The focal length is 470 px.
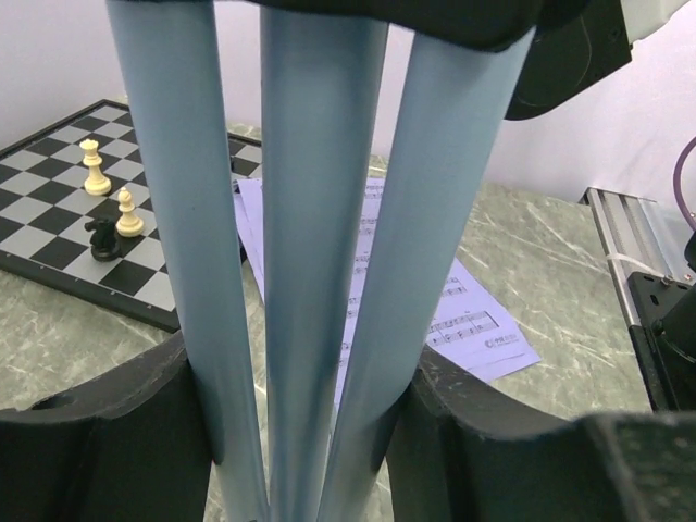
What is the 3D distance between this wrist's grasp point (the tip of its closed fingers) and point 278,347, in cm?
5.3

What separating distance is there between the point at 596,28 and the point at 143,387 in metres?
0.21

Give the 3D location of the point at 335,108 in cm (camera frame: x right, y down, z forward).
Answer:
(-0.2, -2.3, 7.0)

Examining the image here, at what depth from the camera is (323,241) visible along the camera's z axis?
82 millimetres

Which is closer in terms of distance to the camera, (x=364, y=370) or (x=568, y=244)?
(x=364, y=370)

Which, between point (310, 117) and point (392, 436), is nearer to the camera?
point (310, 117)

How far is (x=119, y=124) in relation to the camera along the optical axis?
592 mm

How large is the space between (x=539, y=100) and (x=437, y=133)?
0.528 ft

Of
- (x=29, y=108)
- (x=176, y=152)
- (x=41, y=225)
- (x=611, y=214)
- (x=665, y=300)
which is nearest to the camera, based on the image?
(x=176, y=152)

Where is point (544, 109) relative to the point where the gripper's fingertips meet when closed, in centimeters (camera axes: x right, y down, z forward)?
(9.7, -8.3, 5.6)

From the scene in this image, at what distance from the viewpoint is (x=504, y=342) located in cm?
42.9

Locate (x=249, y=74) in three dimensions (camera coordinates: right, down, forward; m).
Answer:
(-0.143, -0.270, 0.672)

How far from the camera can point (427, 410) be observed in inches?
2.99

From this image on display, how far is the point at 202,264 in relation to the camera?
0.08 metres

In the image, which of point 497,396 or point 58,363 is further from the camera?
point 58,363

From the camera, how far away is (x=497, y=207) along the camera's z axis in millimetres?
611

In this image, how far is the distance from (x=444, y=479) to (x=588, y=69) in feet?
0.63

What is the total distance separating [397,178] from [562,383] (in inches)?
15.64

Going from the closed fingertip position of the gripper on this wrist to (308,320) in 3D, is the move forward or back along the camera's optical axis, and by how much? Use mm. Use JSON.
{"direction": "back", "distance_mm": 58}

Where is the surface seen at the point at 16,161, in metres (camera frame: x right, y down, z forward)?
(-0.367, -0.110, 0.498)

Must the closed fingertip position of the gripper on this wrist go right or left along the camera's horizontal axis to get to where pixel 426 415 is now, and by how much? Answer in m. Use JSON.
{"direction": "right", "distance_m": 0.026}

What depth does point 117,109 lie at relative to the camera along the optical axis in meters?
0.62

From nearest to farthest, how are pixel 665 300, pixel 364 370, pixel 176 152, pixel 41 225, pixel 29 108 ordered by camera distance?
pixel 176 152 → pixel 364 370 → pixel 41 225 → pixel 665 300 → pixel 29 108

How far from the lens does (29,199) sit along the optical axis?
450 millimetres

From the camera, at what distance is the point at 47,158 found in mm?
509
